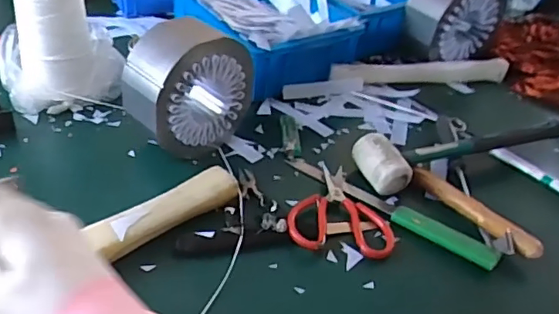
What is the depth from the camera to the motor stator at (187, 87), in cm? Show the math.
Edges: (187, 17), (187, 159)
Actual size parallel to the image plane ~ 17.3 cm
Size in pixels = 159 - 17 = 142 px
Focal length ~ 540 px
Depth = focal length * actual size / size in pixels = 540 * 17.3 / 142 = 65.8 cm
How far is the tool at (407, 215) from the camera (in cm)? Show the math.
Edges: (290, 159), (499, 262)
Actual size parallel to the image plane ~ 27.0 cm
Size in pixels = sqrt((499 - 290)**2 + (262 - 159)**2) = 233 px
Depth = focal length * actual size / size in pixels = 540 * 27.0 / 233 = 62.6 cm
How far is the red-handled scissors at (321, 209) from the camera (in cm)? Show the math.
Edges: (306, 197), (383, 260)
Actual size parallel to the image plane ~ 11.3 cm
Size in pixels = sqrt((383 - 306)**2 + (260 - 197)**2) = 99 px
Depth = focal length * actual size / size in pixels = 540 * 11.3 / 99 = 61.6 cm
